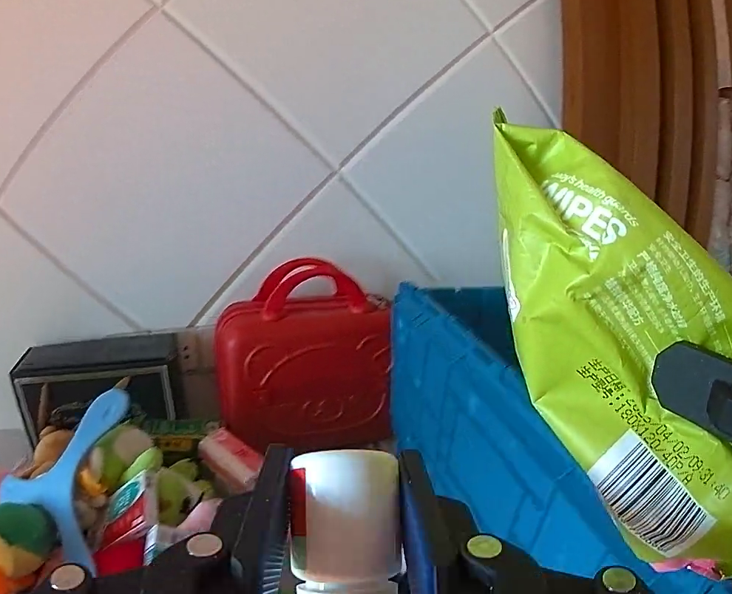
Depth comparison of the spot at 306,160 and the spot at 194,510: the farther is the spot at 306,160.
Relative to the camera, the spot at 72,510 sits at a depth of 38 cm.
The depth of the spot at 149,306 is 70 cm.
The distance from the camera to the spot at 183,49 comes out to 60 cm.
The estimated depth of the spot at 432,168 from the camera is 79 cm.
The Euclidean distance from the spot at 194,510 to the spot at 183,49 measures 65 cm.
Relative to the camera, the spot at 280,482 sits at a depth of 9 cm.
